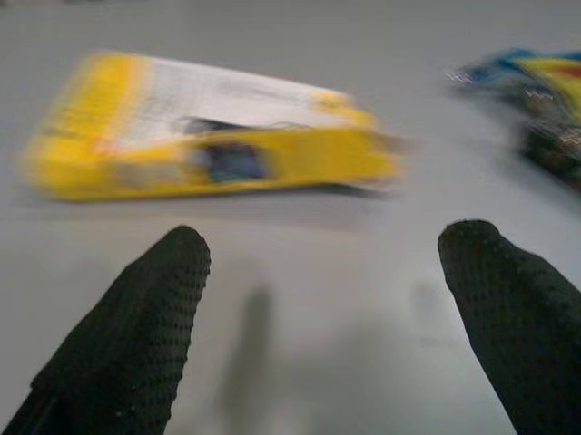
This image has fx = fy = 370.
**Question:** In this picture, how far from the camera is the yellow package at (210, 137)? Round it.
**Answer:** The camera is 20 cm from the yellow package at (210, 137).

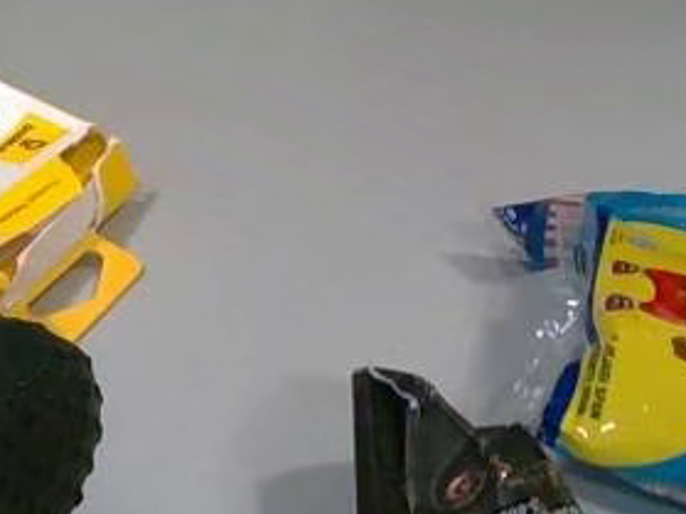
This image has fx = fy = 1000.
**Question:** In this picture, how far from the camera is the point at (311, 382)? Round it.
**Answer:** The camera is 25 cm from the point at (311, 382).

